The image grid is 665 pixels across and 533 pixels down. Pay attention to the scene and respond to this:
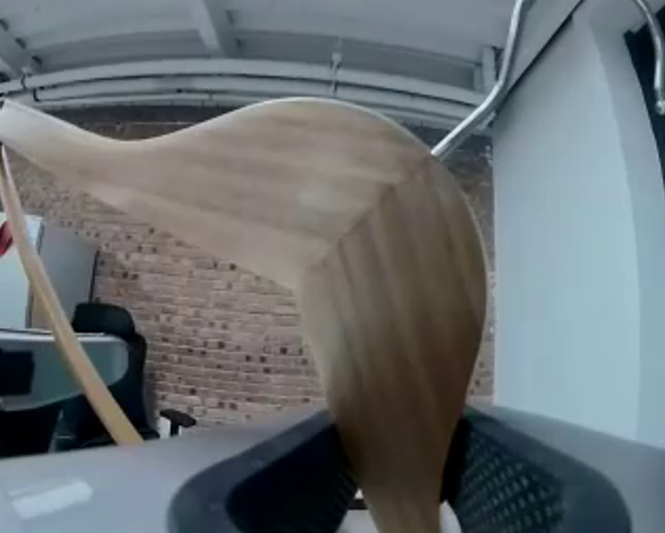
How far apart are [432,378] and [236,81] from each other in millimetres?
2135

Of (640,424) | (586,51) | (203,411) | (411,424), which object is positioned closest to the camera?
(411,424)

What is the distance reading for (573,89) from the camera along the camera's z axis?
1.063 metres

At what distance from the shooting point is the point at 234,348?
186.2 centimetres

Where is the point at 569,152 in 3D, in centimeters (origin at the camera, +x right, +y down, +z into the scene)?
(105.2, -51.9, 112.6)

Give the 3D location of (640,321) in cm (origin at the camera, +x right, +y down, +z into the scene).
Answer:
(98.5, 19.8, 72.8)

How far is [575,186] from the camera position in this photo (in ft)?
3.572

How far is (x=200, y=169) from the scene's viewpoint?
9.3 centimetres

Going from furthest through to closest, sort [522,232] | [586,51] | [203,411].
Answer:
[203,411] > [522,232] > [586,51]

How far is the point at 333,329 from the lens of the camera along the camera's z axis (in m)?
0.093

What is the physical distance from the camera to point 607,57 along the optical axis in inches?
34.09

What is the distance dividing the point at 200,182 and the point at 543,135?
5.883ft

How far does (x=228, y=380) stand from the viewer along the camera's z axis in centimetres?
183.9

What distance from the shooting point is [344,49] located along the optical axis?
1.848 meters

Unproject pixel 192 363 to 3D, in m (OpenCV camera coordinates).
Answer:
(-0.843, 0.571, 1.858)

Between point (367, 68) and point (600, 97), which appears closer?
point (600, 97)

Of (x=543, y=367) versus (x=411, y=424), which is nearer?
(x=411, y=424)

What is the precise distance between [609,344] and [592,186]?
25.04 inches

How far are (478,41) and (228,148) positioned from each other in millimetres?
2165

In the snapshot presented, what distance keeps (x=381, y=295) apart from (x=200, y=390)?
6.751 feet

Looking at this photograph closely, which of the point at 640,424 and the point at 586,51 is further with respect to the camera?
the point at 586,51

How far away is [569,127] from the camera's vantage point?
1.116 m

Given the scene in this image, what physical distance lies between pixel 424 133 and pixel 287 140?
2201 millimetres
